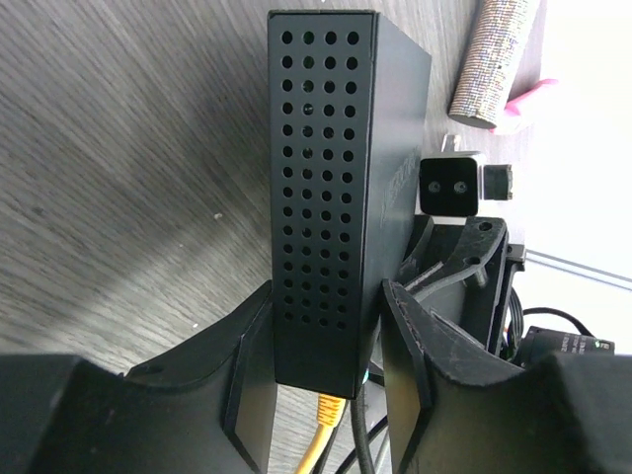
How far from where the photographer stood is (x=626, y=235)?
2.463 ft

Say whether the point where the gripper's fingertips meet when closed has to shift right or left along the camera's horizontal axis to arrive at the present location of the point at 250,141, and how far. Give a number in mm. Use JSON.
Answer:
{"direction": "left", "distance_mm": 30}

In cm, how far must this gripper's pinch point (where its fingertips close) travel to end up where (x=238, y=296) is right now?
5.7

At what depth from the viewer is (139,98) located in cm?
12.9

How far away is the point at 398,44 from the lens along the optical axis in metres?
0.112

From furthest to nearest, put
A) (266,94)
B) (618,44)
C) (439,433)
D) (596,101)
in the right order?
(596,101) → (618,44) → (266,94) → (439,433)

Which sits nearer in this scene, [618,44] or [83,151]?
[83,151]

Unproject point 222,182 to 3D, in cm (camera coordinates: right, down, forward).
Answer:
(-3.6, -2.1, 16.5)

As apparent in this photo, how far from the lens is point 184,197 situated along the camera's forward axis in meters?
0.153

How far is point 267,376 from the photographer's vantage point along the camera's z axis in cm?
11.0

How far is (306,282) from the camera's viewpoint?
121mm

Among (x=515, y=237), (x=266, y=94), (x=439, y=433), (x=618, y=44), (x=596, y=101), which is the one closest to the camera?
(x=439, y=433)

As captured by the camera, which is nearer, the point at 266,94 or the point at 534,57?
the point at 266,94

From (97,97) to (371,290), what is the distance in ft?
0.311

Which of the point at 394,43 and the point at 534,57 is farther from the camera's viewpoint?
the point at 534,57

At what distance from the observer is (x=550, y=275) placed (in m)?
0.939

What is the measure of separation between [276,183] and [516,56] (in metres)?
0.284

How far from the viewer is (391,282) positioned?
0.134 meters

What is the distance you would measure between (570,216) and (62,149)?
87.4cm

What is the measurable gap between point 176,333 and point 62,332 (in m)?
0.044

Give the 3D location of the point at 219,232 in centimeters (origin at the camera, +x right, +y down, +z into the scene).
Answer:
(-3.8, -0.2, 17.1)

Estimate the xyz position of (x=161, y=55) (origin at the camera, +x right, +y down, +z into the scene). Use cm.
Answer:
(-4.7, -5.5, 13.1)

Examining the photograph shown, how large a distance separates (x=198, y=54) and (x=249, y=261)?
87mm

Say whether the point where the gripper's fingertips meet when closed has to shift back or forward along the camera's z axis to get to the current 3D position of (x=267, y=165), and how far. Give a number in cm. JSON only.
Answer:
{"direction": "forward", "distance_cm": 3.3}

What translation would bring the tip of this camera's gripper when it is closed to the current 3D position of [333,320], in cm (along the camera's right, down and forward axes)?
(0.1, 0.5, -2.8)

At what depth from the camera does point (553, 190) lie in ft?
2.473

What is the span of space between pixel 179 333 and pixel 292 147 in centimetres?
9.9
